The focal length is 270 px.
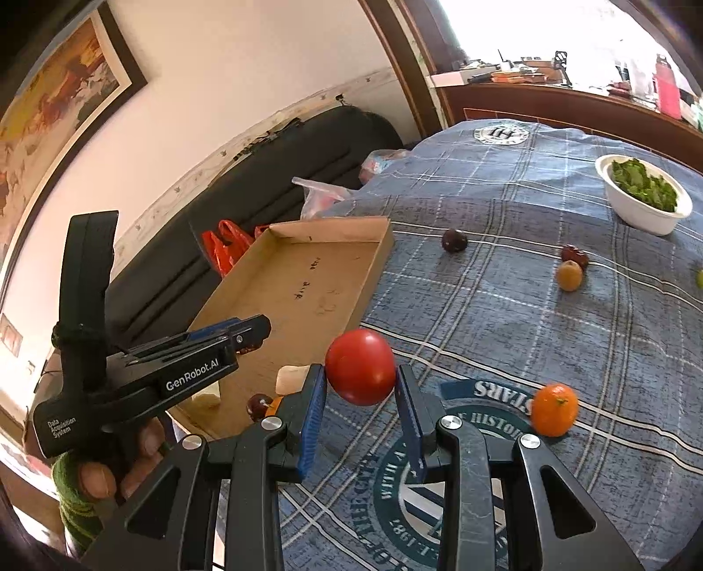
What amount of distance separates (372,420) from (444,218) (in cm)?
25.1

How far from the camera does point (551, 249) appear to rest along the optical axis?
224 millimetres

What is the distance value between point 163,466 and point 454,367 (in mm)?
195

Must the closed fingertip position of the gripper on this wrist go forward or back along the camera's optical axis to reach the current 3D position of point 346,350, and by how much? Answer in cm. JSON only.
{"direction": "back", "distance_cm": 1.9}

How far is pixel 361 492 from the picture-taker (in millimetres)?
156

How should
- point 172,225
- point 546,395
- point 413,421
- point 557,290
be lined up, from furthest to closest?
1. point 172,225
2. point 557,290
3. point 546,395
4. point 413,421

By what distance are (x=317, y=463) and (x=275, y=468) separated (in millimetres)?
142

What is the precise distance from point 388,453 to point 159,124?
1.559 m

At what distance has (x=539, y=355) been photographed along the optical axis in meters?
0.170

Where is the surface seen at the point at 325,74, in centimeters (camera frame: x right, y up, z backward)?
(-17.6, 121.1, -105.3)

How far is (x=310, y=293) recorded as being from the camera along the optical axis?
311mm

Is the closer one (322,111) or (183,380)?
(183,380)

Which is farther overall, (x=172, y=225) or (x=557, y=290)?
(x=172, y=225)

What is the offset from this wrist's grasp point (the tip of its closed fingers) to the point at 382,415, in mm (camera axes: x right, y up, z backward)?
(17, -49, -63)

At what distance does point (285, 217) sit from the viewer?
1078mm

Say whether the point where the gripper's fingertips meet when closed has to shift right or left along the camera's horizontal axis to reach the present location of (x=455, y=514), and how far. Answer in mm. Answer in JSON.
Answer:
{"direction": "right", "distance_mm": 20}

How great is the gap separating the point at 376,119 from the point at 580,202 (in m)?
1.155

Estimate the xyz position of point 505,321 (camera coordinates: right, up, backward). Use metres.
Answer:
(0.122, -0.016, -0.200)

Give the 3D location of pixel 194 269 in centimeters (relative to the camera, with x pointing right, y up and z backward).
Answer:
(-71.9, 14.2, -103.0)

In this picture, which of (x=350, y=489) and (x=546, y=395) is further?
(x=350, y=489)

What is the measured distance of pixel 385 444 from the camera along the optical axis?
0.575 ft

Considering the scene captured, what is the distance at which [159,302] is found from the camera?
3.323ft

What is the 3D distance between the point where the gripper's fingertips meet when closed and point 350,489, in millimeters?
102

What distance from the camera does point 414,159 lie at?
47.4 centimetres

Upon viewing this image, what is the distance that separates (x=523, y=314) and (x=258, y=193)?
111.0cm

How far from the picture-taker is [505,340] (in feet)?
0.626

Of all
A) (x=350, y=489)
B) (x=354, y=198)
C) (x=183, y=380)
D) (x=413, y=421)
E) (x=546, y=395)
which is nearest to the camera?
(x=413, y=421)
